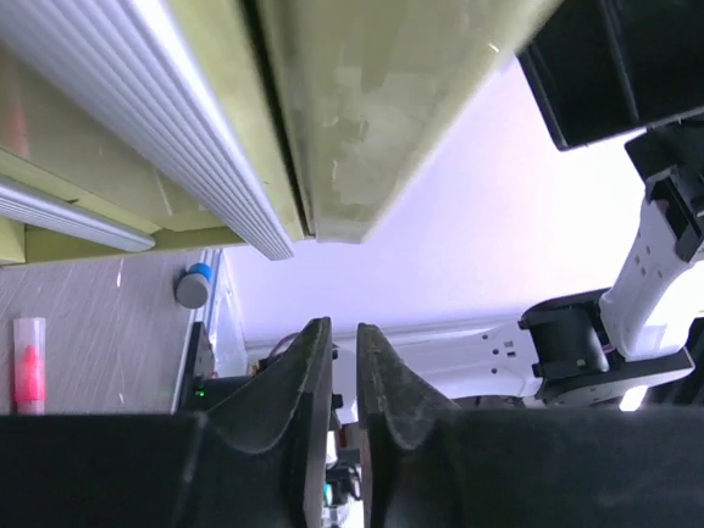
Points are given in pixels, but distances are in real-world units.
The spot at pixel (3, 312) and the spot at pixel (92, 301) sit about 10cm from each other.
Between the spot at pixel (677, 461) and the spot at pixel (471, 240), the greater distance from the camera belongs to the spot at pixel (471, 240).
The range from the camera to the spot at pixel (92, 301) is 34cm.
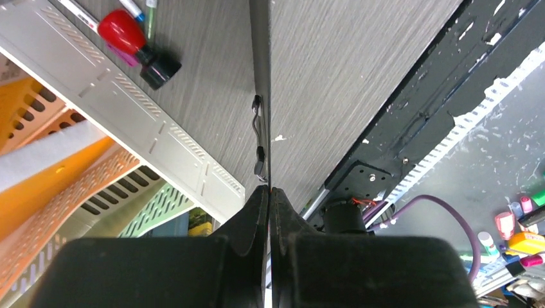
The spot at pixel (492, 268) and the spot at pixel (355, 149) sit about 50cm from each other.
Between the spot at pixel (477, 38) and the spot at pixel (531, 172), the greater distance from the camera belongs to the spot at pixel (531, 172).
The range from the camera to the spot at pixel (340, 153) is 40cm.
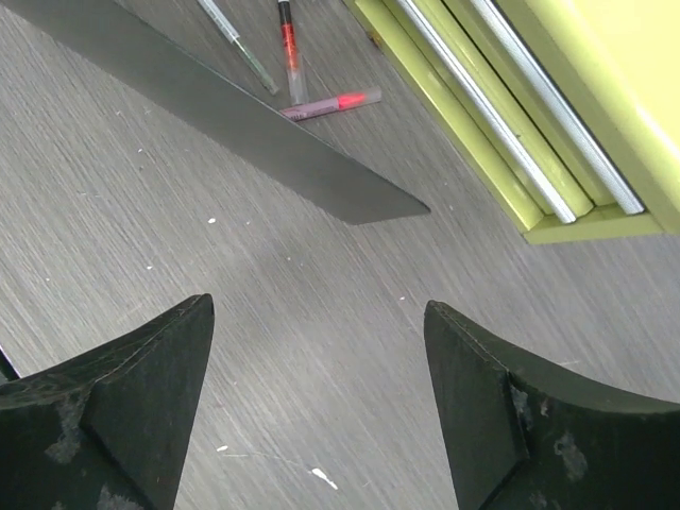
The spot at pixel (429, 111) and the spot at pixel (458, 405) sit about 34cm from each other.
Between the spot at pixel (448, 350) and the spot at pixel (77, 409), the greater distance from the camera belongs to the spot at pixel (448, 350).
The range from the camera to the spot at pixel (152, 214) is 37cm.
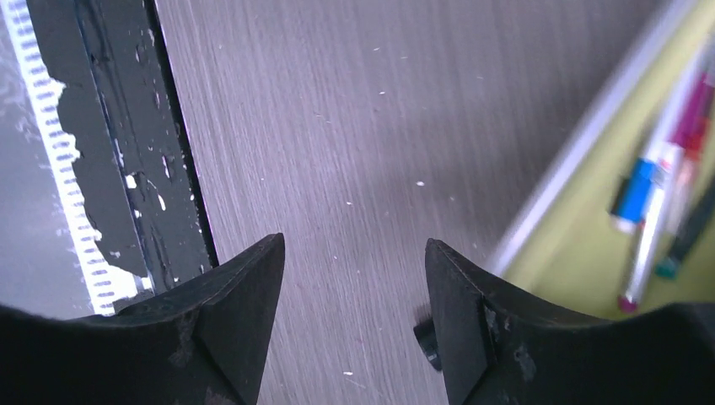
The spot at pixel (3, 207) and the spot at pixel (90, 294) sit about 11cm from each other.
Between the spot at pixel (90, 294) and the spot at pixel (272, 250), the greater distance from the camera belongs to the spot at pixel (90, 294).
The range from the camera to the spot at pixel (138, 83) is 31cm.
